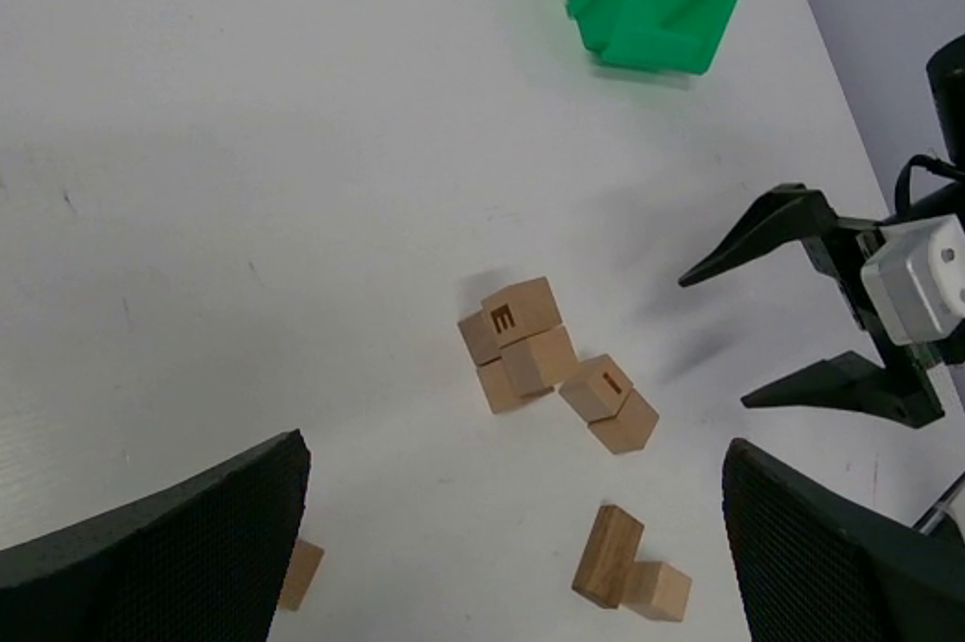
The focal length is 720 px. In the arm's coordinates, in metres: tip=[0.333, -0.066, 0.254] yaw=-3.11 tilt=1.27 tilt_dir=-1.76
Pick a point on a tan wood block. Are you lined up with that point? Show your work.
Tan wood block: at (523, 311)
Spot straight below the gripper: (230, 531)
Error right in the image ≈ 0.124 m
Error up in the image ≈ 0.123 m
Image right, in the arm's axes = (cos(yaw), sin(yaw)) = (cos(-3.11), sin(-3.11)) = (-1.000, -0.032)
Image up, in the arm's axes = (-sin(yaw), cos(yaw)) = (0.032, -1.000)
Move = error right × image right + error up × image up = 0.124 × (-1.000, -0.032) + 0.123 × (0.032, -1.000) = (-0.120, -0.127) m
Target = tip + move = (0.333, -0.066) + (-0.120, -0.127) = (0.213, -0.193) m
Distance to move = √((-0.120)² + (-0.127)²) = 0.175 m
Lined up (within 0.02 m)? 0.175 ≥ 0.02, so no
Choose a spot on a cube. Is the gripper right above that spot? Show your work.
Cube: at (538, 359)
Spot straight below the gripper: (230, 531)
Error right in the image ≈ 0.135 m
Error up in the image ≈ 0.098 m
Image right, in the arm's axes = (cos(yaw), sin(yaw)) = (cos(-3.11), sin(-3.11)) = (-1.000, -0.032)
Image up, in the arm's axes = (-sin(yaw), cos(yaw)) = (0.032, -1.000)
Move = error right × image right + error up × image up = 0.135 × (-1.000, -0.032) + 0.098 × (0.032, -1.000) = (-0.132, -0.102) m
Target = tip + move = (0.333, -0.066) + (-0.132, -0.102) = (0.201, -0.168) m
Distance to move = √((-0.132)² + (-0.102)²) = 0.167 m
Lined up (within 0.02 m)? 0.167 ≥ 0.02, so no
